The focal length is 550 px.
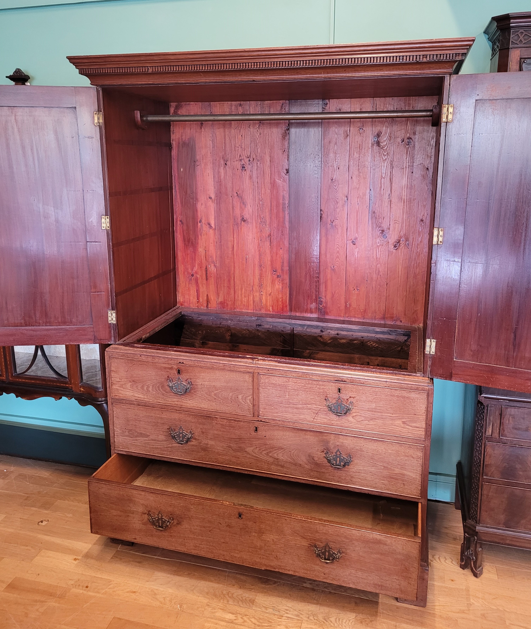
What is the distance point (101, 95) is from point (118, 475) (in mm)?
1406

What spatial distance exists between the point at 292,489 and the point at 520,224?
1.23 meters

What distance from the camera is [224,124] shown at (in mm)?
2328

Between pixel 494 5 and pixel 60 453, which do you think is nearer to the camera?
pixel 494 5

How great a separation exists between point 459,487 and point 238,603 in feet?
3.37

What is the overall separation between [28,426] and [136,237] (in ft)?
4.51

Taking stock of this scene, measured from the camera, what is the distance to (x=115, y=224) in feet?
6.60

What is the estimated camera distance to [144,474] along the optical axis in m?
2.22

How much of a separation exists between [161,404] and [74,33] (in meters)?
1.70

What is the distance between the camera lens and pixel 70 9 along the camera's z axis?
240 cm

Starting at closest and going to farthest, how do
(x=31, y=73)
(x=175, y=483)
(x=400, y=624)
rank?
1. (x=400, y=624)
2. (x=175, y=483)
3. (x=31, y=73)

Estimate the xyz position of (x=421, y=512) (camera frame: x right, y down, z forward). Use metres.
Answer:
(0.52, 0.66, 1.81)

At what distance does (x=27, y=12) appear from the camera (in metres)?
2.46

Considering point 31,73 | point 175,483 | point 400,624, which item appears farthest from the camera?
point 31,73

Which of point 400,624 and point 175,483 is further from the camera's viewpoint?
point 175,483

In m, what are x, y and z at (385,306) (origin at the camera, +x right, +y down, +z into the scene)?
(0.51, -0.03, 2.32)

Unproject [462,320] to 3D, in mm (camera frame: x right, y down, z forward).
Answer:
(620, 19, 1715)

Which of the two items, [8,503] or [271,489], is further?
[8,503]

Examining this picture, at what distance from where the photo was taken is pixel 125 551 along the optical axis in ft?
7.11

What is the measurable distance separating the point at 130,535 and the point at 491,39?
2221 mm

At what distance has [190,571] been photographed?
205 centimetres

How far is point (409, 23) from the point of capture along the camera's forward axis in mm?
2057

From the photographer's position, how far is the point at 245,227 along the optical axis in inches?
95.0
